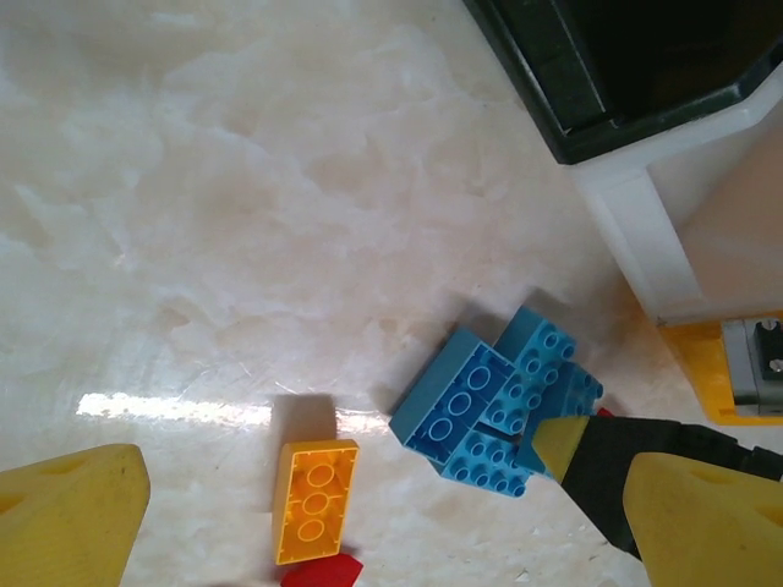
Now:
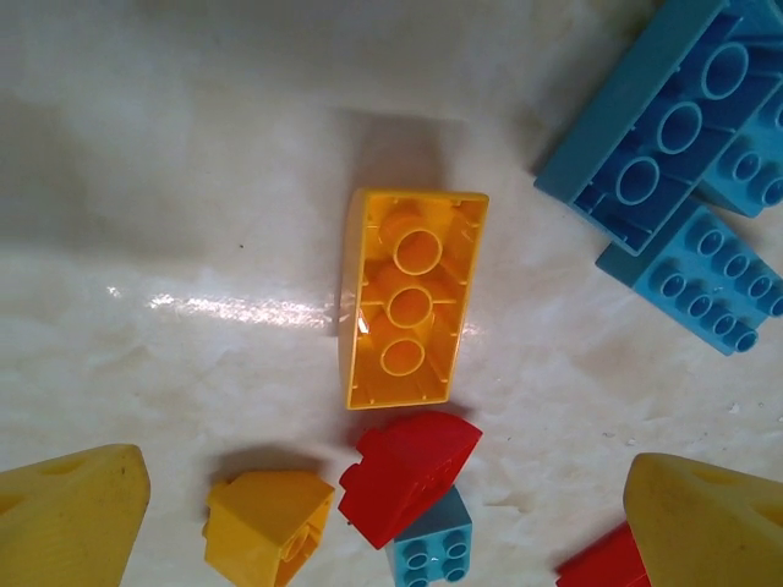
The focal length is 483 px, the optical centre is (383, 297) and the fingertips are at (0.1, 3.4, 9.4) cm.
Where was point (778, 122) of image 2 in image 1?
[513, 393]
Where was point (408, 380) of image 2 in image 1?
[314, 543]
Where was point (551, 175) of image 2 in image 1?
[396, 422]
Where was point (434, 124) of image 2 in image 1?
[332, 397]
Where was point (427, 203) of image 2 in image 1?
[325, 452]
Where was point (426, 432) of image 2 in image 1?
[326, 570]
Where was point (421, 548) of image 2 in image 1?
out of view
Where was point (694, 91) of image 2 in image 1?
[465, 386]
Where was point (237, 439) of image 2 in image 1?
[199, 583]
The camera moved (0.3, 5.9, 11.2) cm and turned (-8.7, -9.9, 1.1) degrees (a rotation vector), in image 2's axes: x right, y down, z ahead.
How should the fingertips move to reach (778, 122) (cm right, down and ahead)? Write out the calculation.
Match in image 1: (513, 393)
Lens distortion: small
With the camera's turn undone = (513, 393) rotated by (8.7, 9.9, -1.1) degrees = (606, 319)
Disparity in y = 319 - 122 = 197 px
Pixels from centre = 319 - 297 = 22 px
Depth = (focal length * move down - pixels from centre * move ahead) / disparity = (483 * 5.9 - 22 * 11.2) / 197 = (2849.7 - 246.4) / 197 = 2603.3 / 197 = 13.2 cm
Right of the camera: about 11.0 cm
Down from the camera: about -4.8 cm
From the fingertips = (right, down, depth) - fingertips = (11.0, -4.8, 13.2) - (0.1, 3.4, 9.4) = (10.9, -8.2, 3.8) cm
Would closing now pinch that exact spot? no
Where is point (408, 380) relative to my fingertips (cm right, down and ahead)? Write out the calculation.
Match in image 1: (314, 543)
Lens distortion: small
With the camera's turn undone = (314, 543) rotated by (8.7, 9.9, -1.1) degrees = (403, 455)
Disparity in y = 455 - 380 = 75 px
Pixels from centre = 455 - 297 = 158 px
Depth = (focal length * move down - pixels from centre * move ahead) / disparity = (483 * 5.9 - 158 * 11.2) / 75 = (2849.7 - 1769.6) / 75 = 1080.1 / 75 = 14.4 cm
Right of the camera = (x - centre x) * depth / focal length = (408 - 383) * 14.4 / 483 = 0.7 cm
Down from the camera = (y - centre y) * depth / focal length = (380 - 297) * 14.4 / 483 = 2.5 cm
From the fingertips = (right, down, depth) - fingertips = (0.7, 2.5, 14.4) - (0.1, 3.4, 9.4) = (0.6, -0.9, 5.0) cm
Would closing now pinch that exact spot? no
